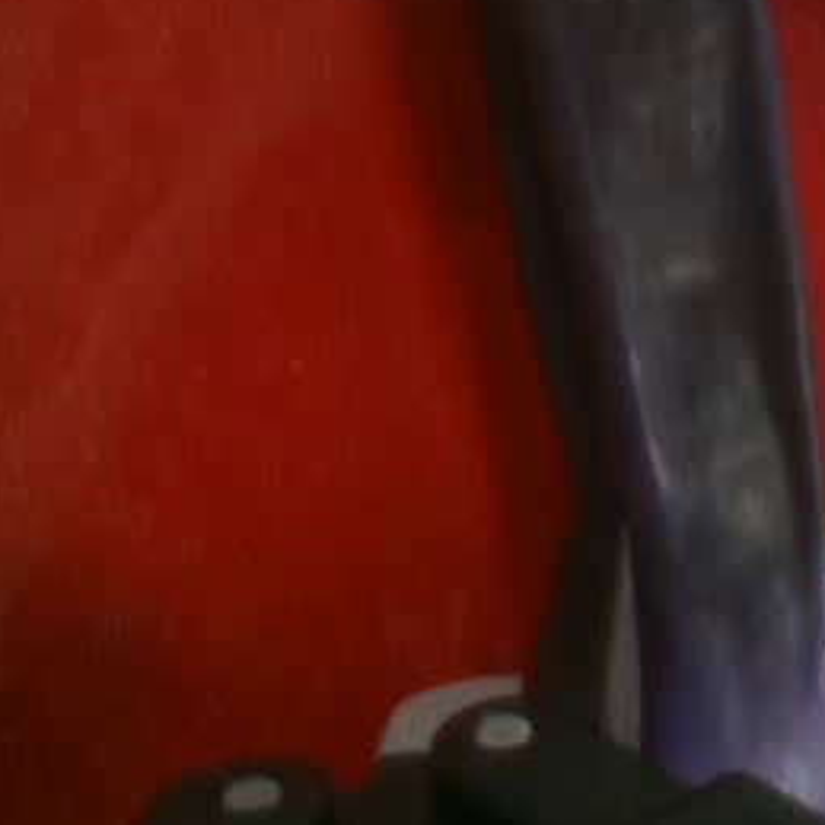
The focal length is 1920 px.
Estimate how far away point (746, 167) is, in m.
0.28
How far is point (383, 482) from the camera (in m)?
0.29
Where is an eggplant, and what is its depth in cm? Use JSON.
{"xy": [632, 49], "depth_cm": 27.5}
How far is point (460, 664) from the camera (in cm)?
28.7
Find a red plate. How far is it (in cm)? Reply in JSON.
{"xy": [113, 447], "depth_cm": 27.7}
